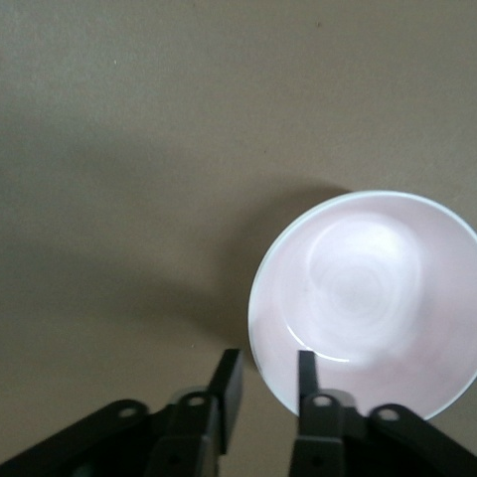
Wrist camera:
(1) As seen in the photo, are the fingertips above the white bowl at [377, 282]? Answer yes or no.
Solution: No.
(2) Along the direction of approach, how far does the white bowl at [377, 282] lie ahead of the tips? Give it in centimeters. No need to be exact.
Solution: Something like 5 centimeters.
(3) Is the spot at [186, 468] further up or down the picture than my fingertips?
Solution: The spot at [186, 468] is further down in the picture.
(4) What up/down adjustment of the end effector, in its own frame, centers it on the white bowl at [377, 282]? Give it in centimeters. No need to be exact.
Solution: Go 4 centimeters up.
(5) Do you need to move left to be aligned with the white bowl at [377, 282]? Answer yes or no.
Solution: No.
